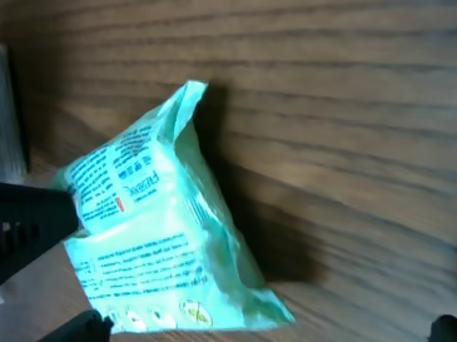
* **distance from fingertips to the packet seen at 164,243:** 5 cm
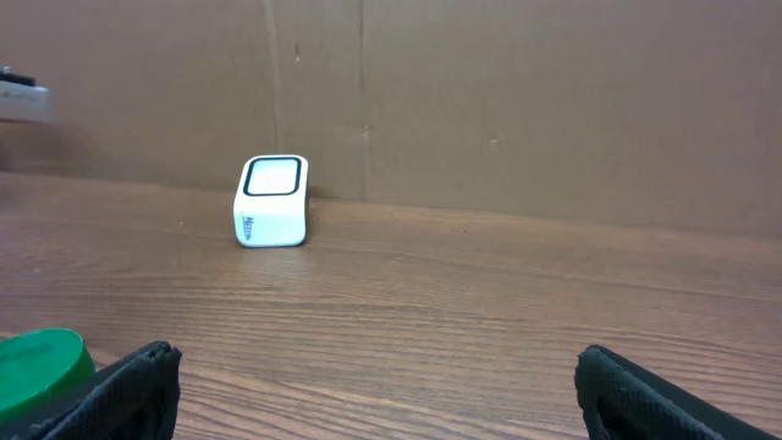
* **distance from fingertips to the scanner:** 43 cm
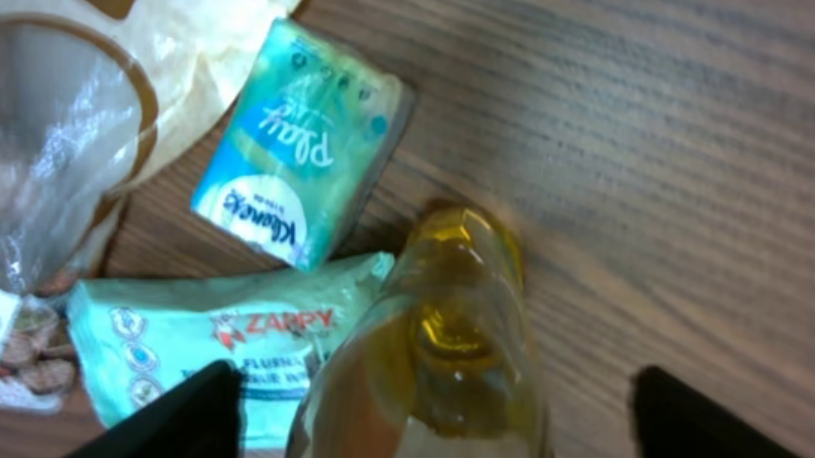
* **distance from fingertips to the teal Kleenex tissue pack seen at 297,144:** 10 cm
